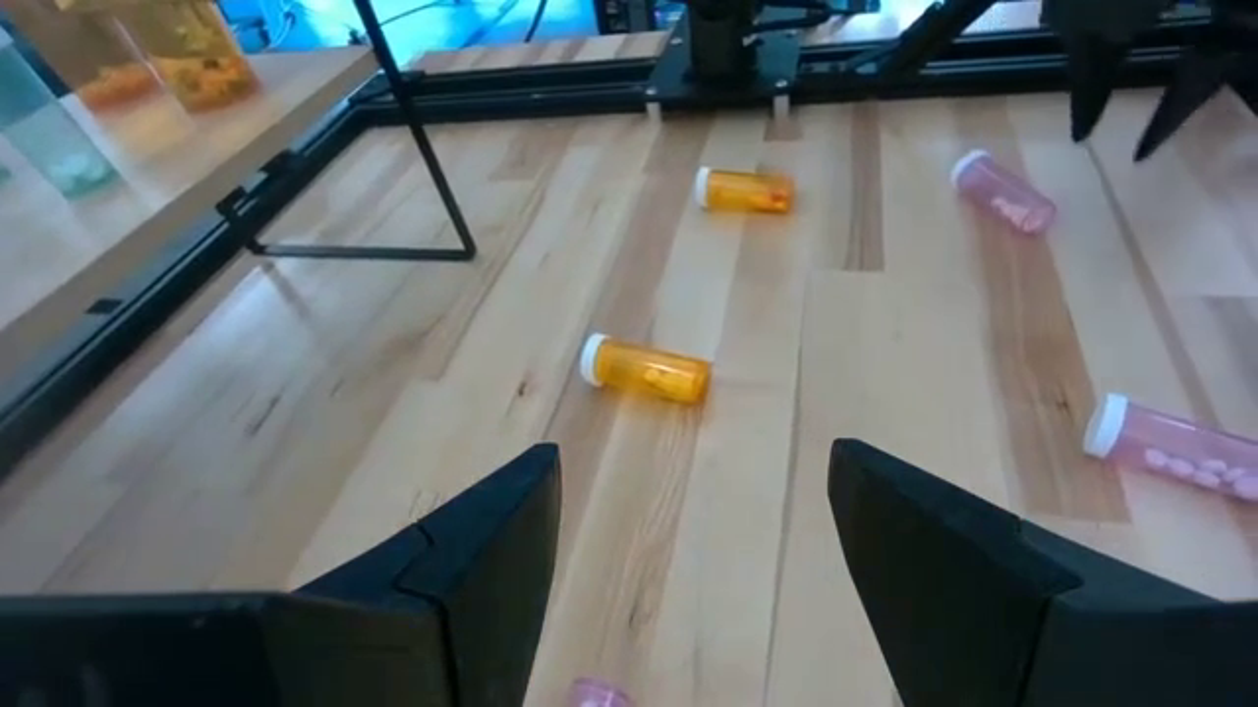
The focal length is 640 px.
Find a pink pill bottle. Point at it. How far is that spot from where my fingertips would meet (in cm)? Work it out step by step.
Where the fingertips would meet: at (694, 471), depth ≈ 11.0 cm
Pink pill bottle: at (1137, 438), depth ≈ 25.7 cm
Forward = object depth − fingertip depth = 25.7 − 11.0 = 14.7 cm
Right of the fingertips ≈ 19.5 cm
Down from the fingertips ≈ 1.3 cm
Distance = √(forward² + right² + down²) = √(14.7² + 19.5² + 1.3²) = 24.5 cm
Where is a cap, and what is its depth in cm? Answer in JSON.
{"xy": [975, 156], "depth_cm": 42.0}
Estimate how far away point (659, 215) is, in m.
0.452
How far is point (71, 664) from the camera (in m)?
0.037
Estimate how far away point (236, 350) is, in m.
0.423
